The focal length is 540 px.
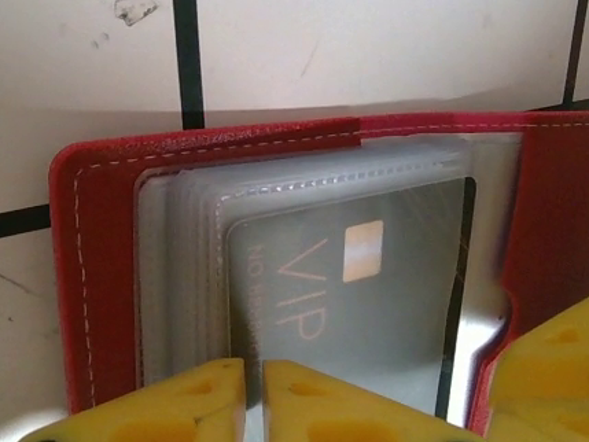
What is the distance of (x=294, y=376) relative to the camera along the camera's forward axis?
83mm

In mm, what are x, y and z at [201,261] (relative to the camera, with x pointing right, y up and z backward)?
(-14, -6, -83)

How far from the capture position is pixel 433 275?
11.2 cm

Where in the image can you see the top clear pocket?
[179,253]

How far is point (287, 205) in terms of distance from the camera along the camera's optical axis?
87 millimetres

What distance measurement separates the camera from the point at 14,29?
7.0cm

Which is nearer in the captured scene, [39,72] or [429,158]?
[39,72]

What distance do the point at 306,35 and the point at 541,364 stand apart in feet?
0.248

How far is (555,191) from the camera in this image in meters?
0.129

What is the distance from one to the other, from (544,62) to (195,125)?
8.8 cm

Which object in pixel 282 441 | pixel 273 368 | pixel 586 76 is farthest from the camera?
pixel 586 76

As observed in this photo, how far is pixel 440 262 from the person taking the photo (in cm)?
11.3

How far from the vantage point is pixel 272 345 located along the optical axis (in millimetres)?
95

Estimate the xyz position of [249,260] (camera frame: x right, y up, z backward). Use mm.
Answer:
(-7, -6, -86)

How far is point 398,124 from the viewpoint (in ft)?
0.354

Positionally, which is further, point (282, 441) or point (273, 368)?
point (273, 368)

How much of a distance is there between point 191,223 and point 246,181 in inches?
0.41
